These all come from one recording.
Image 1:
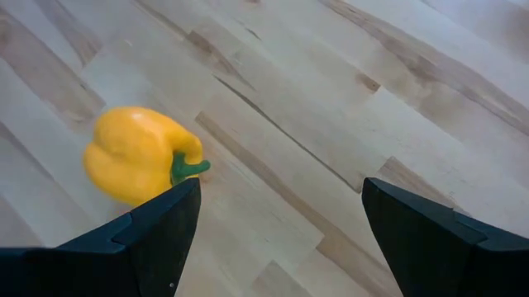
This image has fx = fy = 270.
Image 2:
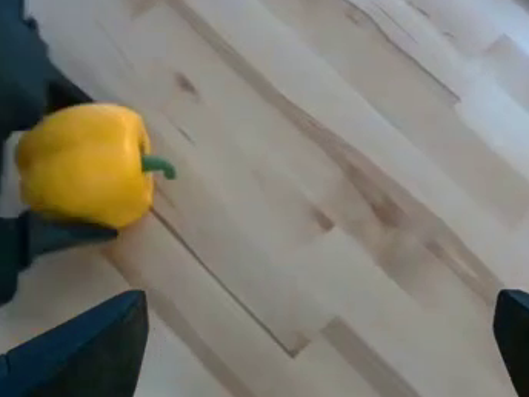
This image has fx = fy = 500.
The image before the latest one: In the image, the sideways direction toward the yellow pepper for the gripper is left.
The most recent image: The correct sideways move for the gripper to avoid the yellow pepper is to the right.
